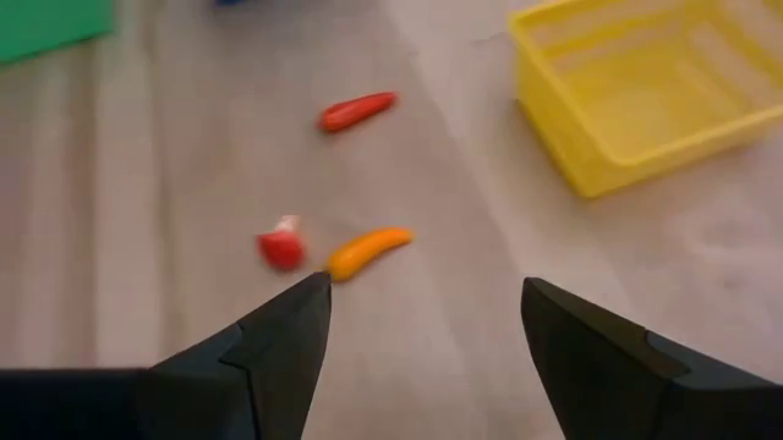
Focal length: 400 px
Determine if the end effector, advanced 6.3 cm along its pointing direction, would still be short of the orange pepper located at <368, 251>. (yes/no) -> yes
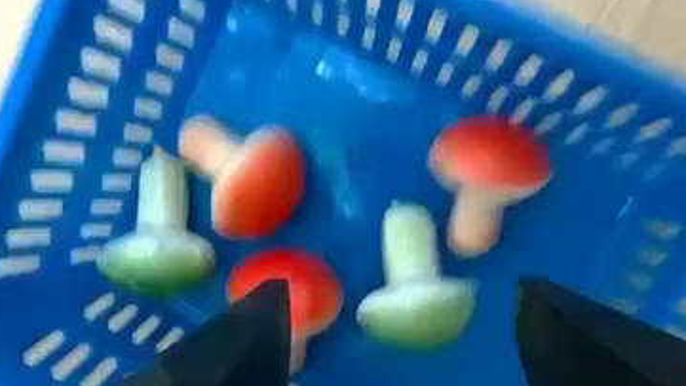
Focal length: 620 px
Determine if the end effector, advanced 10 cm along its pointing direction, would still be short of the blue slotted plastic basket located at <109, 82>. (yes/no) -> no
